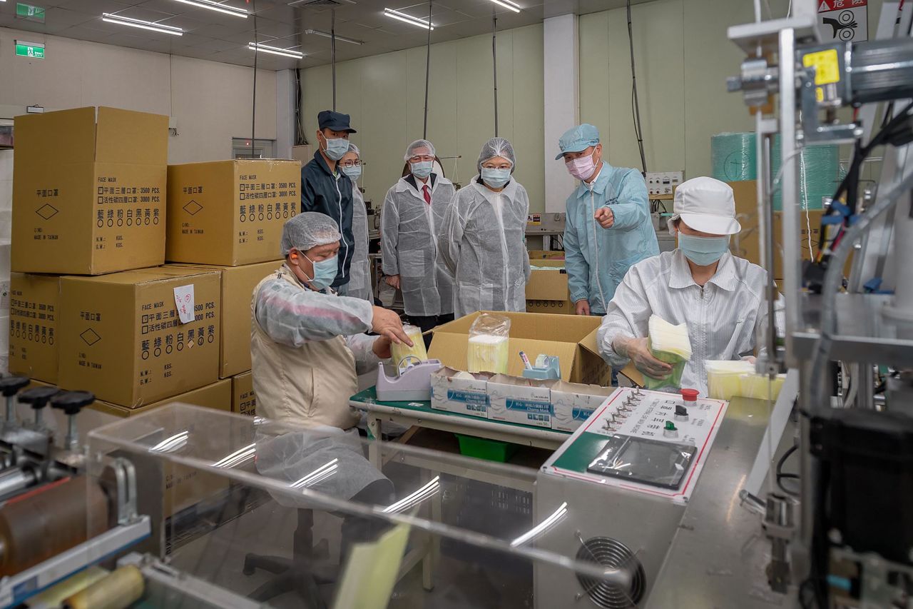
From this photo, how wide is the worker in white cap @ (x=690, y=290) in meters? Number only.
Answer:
0.45
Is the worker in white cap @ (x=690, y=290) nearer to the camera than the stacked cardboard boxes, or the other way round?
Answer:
worker in white cap
